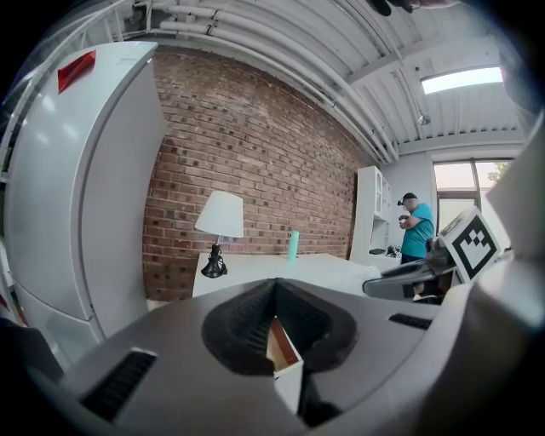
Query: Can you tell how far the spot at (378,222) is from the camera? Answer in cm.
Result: about 181.0 centimetres
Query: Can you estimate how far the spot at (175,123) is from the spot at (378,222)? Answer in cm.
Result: about 278.1 centimetres
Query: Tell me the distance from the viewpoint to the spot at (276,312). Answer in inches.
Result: about 3.9 inches
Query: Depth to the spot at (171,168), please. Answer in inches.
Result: about 25.1 inches
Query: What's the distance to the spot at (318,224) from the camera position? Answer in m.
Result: about 1.273 metres
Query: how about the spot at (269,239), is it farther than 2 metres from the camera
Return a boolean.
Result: false
